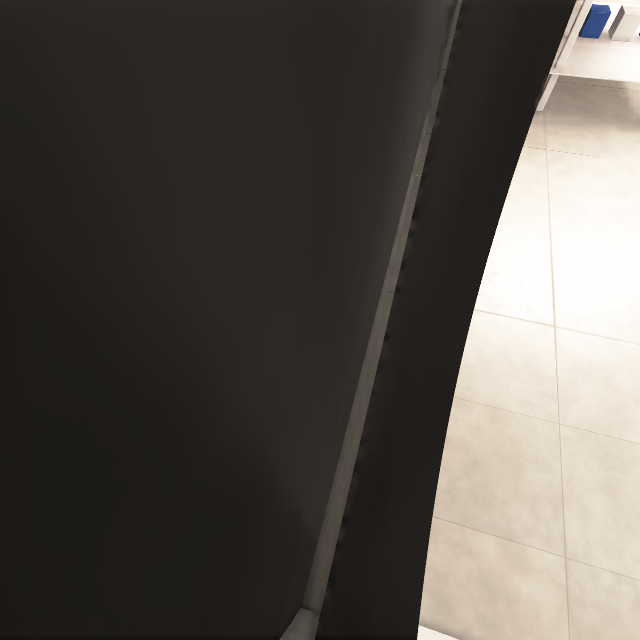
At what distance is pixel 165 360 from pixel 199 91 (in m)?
0.093

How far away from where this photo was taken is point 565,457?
1.826m

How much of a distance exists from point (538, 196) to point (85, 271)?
3358 millimetres

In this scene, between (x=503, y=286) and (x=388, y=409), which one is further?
(x=503, y=286)

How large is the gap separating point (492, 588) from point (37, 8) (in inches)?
80.13

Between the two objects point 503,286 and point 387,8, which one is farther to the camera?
point 503,286

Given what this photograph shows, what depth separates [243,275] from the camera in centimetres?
19.4

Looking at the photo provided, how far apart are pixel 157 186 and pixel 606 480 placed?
229.9cm

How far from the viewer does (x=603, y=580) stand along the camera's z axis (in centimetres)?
156.1

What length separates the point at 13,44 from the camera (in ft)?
0.224

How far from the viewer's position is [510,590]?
1.550 m

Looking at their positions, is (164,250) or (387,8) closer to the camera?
(164,250)

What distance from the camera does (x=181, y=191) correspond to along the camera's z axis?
127mm

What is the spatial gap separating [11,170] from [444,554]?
1958 mm

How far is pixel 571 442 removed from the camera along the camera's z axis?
186.3cm

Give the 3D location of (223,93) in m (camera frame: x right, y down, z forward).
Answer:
(-0.035, -0.083, 0.138)

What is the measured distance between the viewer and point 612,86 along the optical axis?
3.670 meters

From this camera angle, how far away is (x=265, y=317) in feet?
0.801

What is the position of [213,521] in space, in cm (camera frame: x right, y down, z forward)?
(-6.6, 12.6, 23.5)

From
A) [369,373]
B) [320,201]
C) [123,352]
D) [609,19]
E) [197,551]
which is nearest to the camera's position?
[123,352]

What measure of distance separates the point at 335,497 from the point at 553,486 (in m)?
1.016

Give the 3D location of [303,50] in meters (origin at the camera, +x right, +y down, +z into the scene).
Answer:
(-0.009, -0.146, 0.204)

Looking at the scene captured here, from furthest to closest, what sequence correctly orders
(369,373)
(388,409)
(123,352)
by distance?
(369,373)
(123,352)
(388,409)
